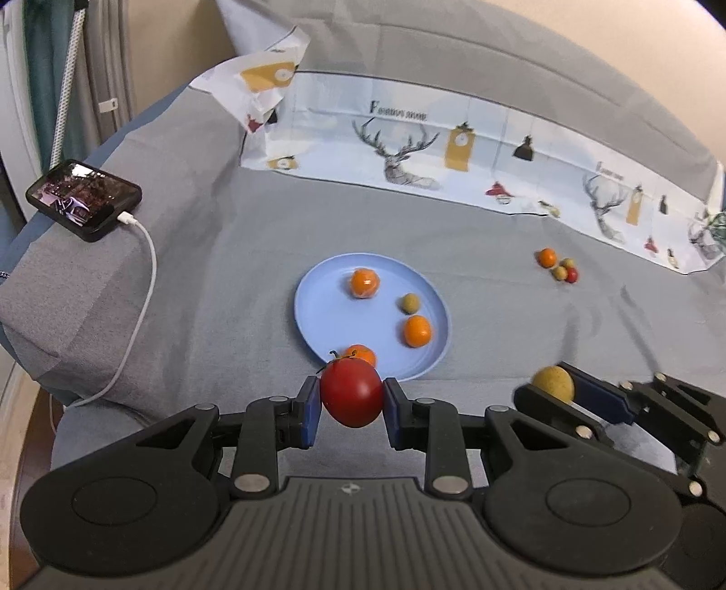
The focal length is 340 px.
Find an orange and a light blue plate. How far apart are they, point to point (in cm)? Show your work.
Orange: at (417, 330), depth ≈ 39.5 cm
Light blue plate: at (334, 320), depth ≈ 40.8 cm
Difference in the image plane ≈ 9.9 cm
Depth difference = 40.8 − 39.5 = 1.3 cm
Straight-line distance = √(difference in the image plane² + depth difference²) = √(9.9² + 1.3²) = 10.0 cm
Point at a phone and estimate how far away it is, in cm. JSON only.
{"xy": [79, 195], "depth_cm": 23.8}
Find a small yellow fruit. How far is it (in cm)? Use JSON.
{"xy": [553, 380], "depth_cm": 14.3}
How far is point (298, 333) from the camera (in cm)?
39.0
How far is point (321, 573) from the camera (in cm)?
3.8
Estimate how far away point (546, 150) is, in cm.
65.5
